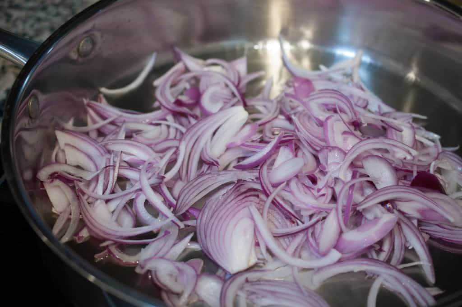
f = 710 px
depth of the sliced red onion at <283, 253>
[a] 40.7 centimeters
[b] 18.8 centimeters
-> [a] 40.7 centimeters
